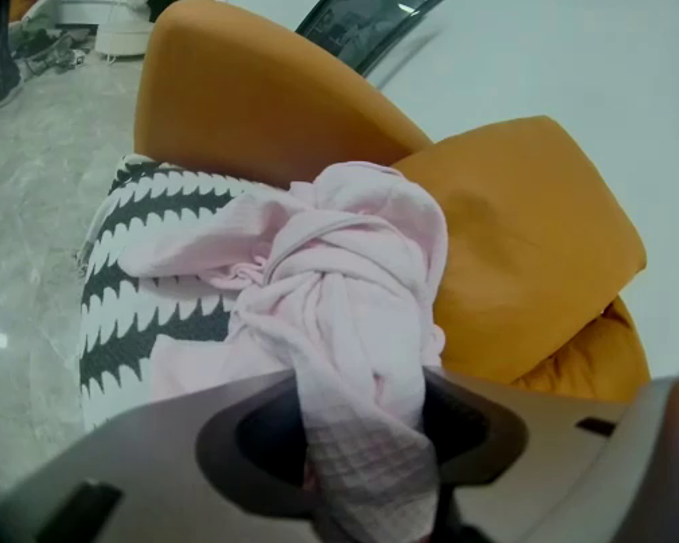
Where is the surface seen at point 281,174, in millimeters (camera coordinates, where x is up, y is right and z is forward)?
(135, -83, 266)

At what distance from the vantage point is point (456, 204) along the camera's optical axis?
19.6cm

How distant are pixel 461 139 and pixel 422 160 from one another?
72mm

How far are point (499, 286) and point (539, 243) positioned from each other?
7.2 centimetres

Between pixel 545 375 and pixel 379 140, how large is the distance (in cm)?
39.4

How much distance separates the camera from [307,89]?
0.18 meters

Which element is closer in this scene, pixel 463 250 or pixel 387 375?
pixel 387 375

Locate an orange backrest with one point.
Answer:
[261, 86]

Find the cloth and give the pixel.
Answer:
[340, 276]

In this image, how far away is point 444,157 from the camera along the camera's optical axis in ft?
0.69

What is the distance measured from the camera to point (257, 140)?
21.6 cm

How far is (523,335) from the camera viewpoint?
0.518 feet

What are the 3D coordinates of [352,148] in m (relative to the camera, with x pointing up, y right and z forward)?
(0.167, 0.015, 0.250)

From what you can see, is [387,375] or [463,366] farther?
[463,366]

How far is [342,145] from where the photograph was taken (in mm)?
245

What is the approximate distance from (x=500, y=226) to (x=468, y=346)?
13.7cm

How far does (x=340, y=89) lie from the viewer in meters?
0.19

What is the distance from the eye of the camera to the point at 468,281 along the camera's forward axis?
187mm

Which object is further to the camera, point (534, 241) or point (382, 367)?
point (534, 241)
